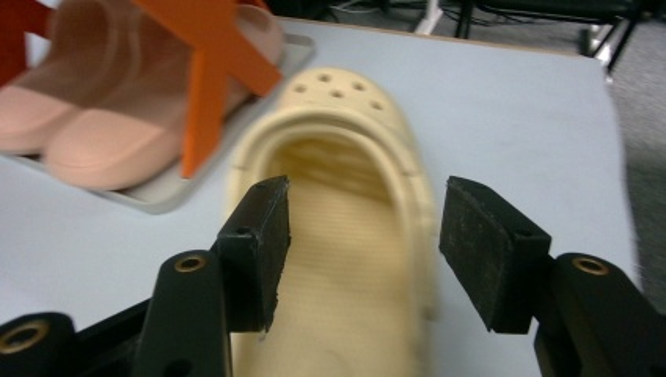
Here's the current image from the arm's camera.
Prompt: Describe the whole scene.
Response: A pale yellow clog with holes in its toe lies on a light-coloured table, between the two black fingers of a gripper. To its left, a pair of pink shoes sits on a grey rack with orange supports. Beyond the table there is a grey floor with black furniture and some cables.

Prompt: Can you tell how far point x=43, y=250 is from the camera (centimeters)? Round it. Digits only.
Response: 23

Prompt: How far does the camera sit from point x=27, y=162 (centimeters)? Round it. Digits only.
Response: 28

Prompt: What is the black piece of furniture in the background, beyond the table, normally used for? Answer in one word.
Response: Sitting

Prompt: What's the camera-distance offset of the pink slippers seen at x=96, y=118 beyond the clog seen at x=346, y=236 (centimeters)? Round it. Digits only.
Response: 6

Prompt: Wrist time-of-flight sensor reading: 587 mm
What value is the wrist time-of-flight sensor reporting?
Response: 587 mm

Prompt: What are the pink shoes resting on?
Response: A grey tray

